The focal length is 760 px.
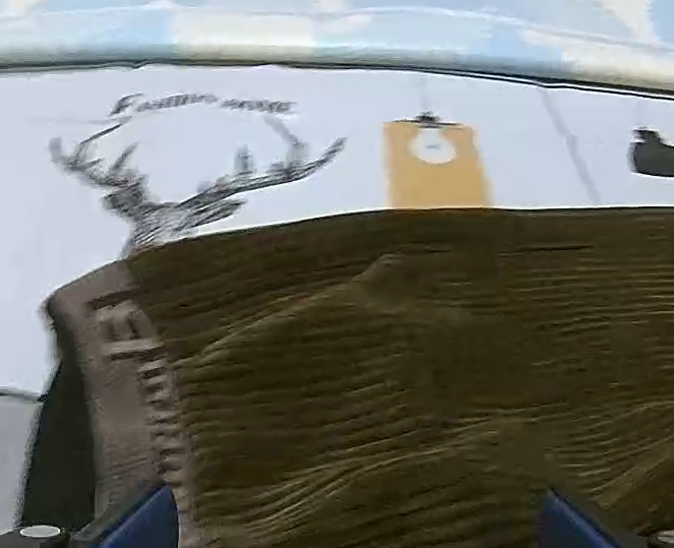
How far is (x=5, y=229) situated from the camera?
0.395 m

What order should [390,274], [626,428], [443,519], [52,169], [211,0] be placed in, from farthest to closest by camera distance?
[211,0], [52,169], [390,274], [626,428], [443,519]

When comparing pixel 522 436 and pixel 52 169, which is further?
pixel 52 169

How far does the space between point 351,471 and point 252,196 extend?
206 millimetres

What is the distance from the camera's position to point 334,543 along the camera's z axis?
236 millimetres

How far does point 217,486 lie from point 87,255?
169mm

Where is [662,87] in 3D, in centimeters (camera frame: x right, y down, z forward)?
(26.7, -15.7, 57.4)

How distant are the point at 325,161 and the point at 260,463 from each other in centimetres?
23.0

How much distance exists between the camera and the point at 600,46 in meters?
0.612

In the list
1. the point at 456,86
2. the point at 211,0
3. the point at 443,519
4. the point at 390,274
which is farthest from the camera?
the point at 211,0

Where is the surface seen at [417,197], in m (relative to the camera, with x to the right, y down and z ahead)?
(0.046, -0.044, 0.432)

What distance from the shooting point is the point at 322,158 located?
45.9cm

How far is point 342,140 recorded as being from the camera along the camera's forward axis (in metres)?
0.474

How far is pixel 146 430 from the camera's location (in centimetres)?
27.2

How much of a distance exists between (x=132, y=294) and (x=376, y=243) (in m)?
0.119

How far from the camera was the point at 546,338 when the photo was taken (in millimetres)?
330

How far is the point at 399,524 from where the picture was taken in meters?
0.241

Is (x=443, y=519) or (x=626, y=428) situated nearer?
(x=443, y=519)

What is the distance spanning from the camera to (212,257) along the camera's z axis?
34.0 centimetres

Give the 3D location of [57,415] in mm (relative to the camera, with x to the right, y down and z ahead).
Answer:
(-112, 56, 286)

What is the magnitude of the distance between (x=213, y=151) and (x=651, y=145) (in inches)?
11.88

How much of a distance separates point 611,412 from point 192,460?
168 millimetres

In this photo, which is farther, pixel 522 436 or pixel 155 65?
pixel 155 65
